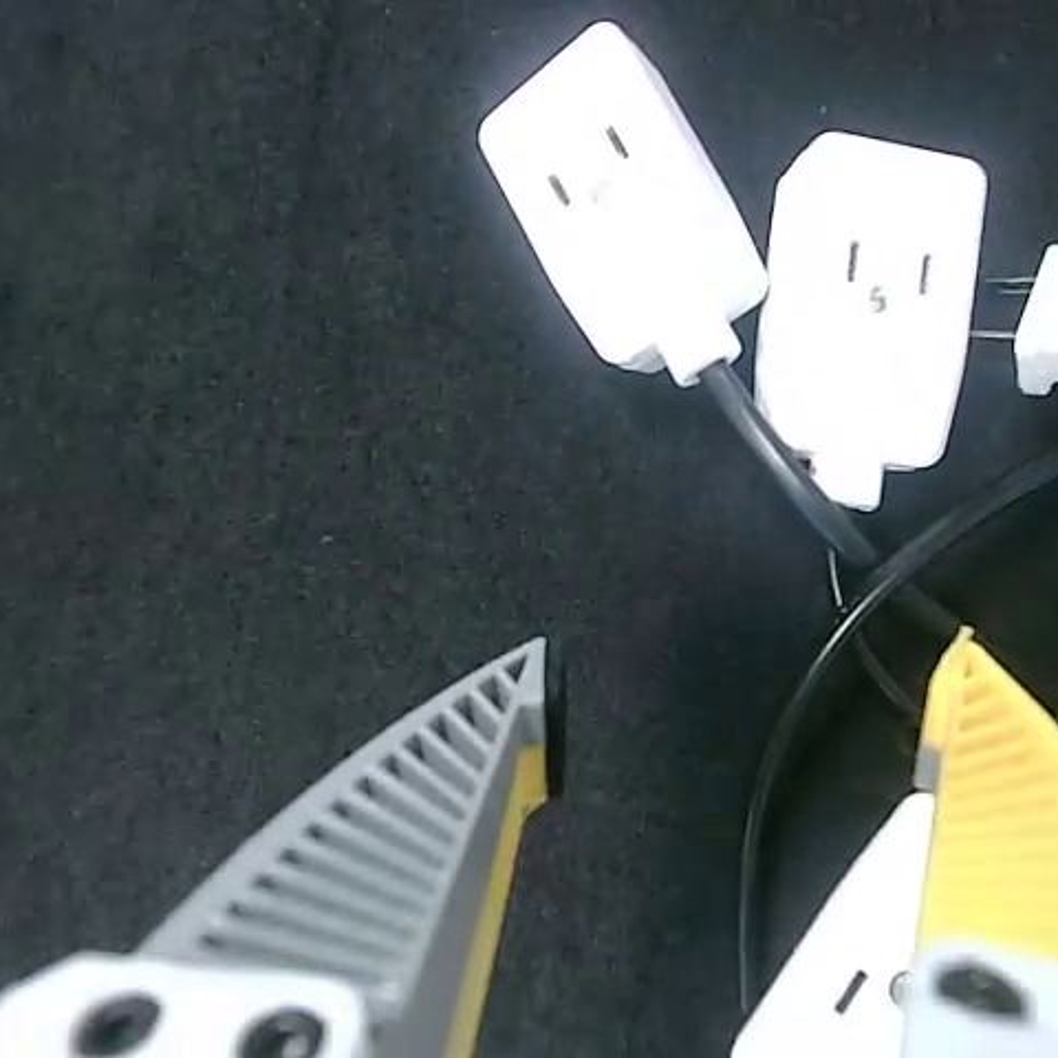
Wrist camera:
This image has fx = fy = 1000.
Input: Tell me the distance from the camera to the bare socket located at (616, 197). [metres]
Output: 0.157 metres
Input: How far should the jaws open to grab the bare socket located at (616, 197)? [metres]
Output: 0.031 metres
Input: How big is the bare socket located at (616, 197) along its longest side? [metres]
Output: 0.054 metres
